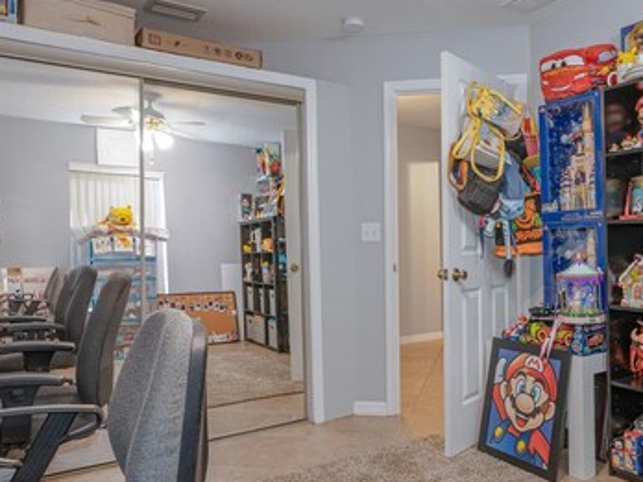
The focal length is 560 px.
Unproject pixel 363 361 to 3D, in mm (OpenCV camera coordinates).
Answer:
(281, 760, 3608)

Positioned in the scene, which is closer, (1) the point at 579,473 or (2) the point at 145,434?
(2) the point at 145,434

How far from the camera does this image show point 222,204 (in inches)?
136

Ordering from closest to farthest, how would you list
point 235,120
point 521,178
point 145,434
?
point 145,434 < point 521,178 < point 235,120

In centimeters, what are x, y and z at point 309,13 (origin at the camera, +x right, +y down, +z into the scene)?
(-6, -131, 325)

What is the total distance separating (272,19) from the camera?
3348 mm

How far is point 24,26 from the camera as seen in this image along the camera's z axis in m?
2.75

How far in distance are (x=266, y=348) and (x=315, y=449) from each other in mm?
841

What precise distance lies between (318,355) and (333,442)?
1.81ft

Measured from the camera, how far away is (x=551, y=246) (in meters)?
2.88

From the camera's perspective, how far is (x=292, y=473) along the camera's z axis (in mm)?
2711

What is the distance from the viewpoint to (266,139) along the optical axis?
3545 mm

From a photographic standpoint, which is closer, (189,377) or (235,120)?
(189,377)

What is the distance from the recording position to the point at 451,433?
2.73 m

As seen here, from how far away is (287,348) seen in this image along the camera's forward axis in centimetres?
368

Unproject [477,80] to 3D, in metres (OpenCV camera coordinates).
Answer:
(0.83, -0.85, 2.85)

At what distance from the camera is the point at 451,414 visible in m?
2.73

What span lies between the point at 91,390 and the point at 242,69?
192 cm

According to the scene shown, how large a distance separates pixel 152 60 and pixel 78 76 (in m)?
0.36

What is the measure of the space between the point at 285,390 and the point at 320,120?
1.71 meters

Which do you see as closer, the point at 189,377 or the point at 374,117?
the point at 189,377

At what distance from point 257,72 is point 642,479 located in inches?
112

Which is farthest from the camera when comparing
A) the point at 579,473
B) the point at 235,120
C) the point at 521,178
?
the point at 235,120
